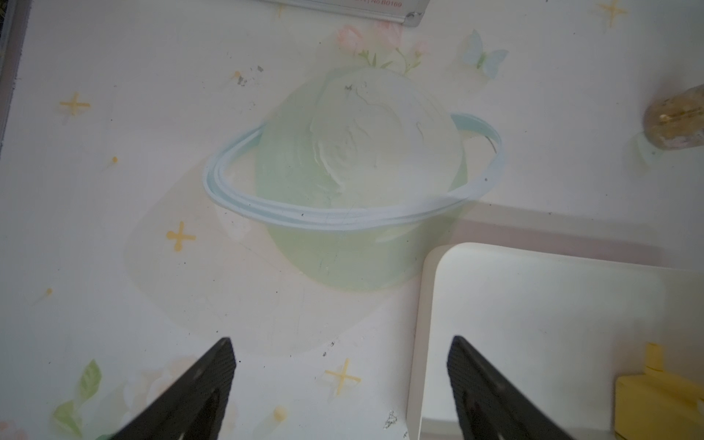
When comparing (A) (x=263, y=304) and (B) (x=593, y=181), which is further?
(B) (x=593, y=181)

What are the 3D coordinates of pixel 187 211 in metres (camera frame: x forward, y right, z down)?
(0.215, -0.136, -0.002)

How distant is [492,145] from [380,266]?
0.153 m

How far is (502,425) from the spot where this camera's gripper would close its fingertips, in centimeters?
5.1

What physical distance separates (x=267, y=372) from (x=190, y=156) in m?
0.190

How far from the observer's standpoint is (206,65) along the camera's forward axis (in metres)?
0.218

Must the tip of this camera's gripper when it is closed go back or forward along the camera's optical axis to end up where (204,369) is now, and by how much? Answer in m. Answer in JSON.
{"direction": "back", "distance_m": 0.018}

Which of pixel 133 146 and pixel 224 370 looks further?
pixel 133 146

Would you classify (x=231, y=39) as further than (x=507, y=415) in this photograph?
Yes

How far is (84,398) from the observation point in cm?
20.7

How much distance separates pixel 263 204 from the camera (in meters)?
0.219

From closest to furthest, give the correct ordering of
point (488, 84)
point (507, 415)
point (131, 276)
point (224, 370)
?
point (507, 415), point (224, 370), point (131, 276), point (488, 84)

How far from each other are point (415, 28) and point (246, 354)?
0.319 metres

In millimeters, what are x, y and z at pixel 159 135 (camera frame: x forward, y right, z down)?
(214, -161, -63)

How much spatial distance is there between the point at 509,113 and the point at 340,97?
165mm

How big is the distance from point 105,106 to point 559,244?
0.432m

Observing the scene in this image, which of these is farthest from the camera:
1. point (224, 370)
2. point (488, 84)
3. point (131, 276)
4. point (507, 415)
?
point (488, 84)

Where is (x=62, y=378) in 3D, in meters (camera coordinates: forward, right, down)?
(0.206, -0.236, 0.130)

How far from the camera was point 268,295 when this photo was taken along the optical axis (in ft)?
0.716

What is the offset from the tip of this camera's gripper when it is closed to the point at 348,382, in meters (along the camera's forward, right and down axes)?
(0.127, 0.003, 0.093)

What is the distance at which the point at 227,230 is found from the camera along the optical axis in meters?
0.216

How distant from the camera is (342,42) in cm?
22.7

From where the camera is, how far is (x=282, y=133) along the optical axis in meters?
0.221

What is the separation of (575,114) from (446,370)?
26.6cm

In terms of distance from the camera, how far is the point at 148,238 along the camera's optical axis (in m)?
0.213

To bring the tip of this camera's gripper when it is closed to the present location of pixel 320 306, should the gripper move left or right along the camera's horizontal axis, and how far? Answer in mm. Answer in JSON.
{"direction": "left", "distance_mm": 22}

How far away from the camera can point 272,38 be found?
22.3cm
